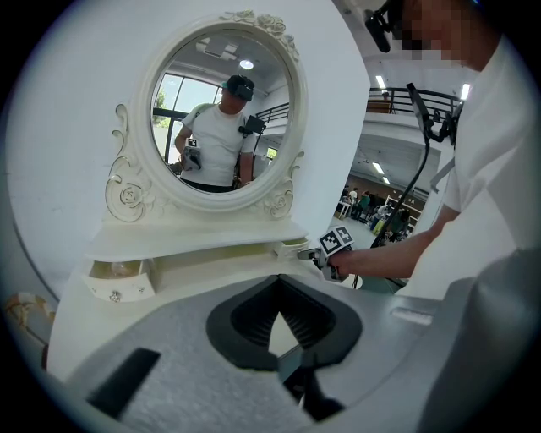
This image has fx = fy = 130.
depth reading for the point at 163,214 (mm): 306
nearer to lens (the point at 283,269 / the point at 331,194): point at 283,269
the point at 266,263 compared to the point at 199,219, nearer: point at 199,219
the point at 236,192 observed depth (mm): 420
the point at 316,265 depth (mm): 405
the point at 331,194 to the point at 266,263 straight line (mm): 679
